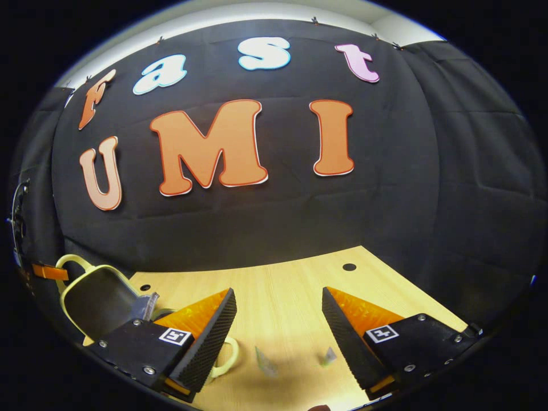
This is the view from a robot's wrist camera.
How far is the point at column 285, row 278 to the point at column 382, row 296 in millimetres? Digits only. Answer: 339
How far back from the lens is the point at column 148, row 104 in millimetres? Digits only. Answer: 411
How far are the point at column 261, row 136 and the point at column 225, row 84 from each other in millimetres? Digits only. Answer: 240
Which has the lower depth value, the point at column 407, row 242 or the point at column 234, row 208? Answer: point at column 234, row 208
